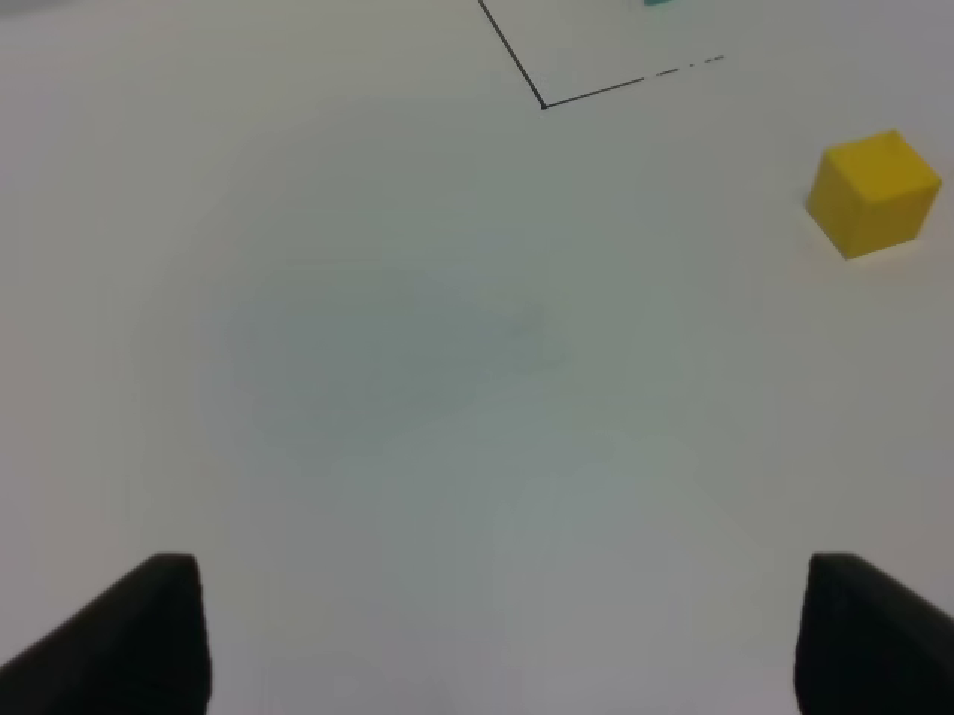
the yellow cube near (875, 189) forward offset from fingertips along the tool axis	309 millimetres
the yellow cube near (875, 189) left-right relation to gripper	right
